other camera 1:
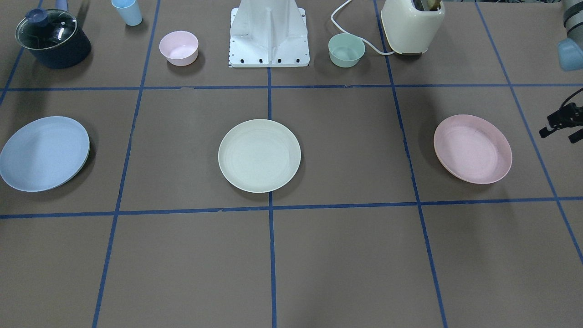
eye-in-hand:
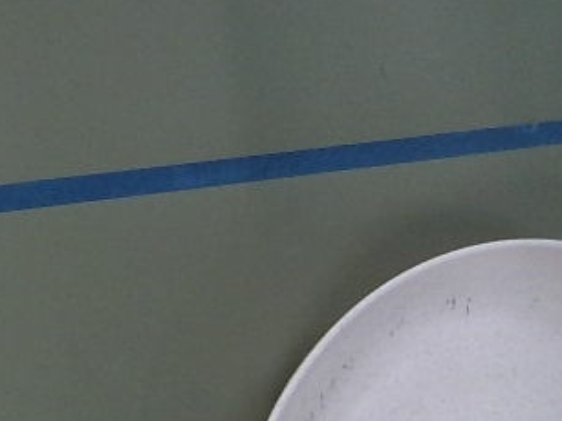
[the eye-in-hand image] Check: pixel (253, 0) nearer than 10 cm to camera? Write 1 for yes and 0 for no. 0
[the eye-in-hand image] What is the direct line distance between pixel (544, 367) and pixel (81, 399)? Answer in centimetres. 18.1 cm
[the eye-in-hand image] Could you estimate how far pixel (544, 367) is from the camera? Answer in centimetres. 35.0 cm
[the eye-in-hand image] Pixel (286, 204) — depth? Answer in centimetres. 33.2 cm
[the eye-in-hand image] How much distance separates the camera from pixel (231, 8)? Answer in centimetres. 33.0 cm
